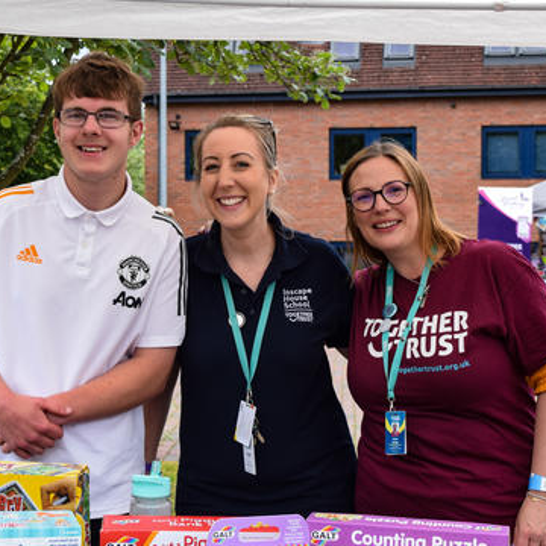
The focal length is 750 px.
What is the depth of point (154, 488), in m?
1.386
